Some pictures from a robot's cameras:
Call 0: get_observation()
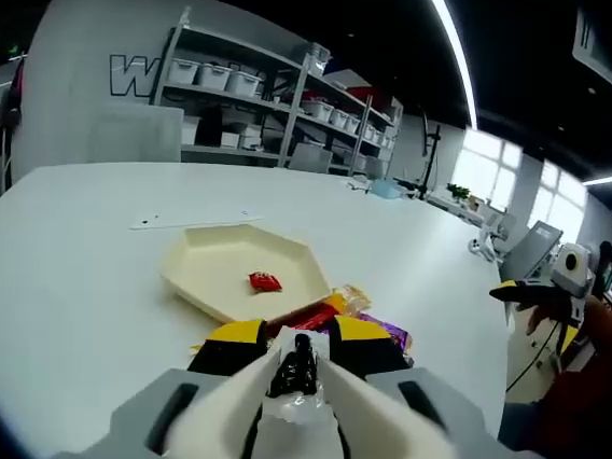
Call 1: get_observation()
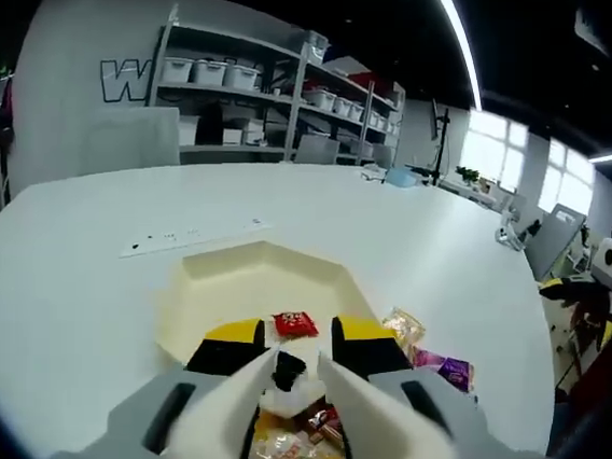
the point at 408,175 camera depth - 1.174 m
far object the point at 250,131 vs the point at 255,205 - The point at 250,131
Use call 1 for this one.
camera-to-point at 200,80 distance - 1.472 m
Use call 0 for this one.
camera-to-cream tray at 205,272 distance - 0.269 m
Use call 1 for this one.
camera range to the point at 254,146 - 2.203 m
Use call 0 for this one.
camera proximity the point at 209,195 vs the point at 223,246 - The point at 223,246
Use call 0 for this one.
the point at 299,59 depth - 2.145 m
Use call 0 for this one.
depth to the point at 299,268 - 0.332 m
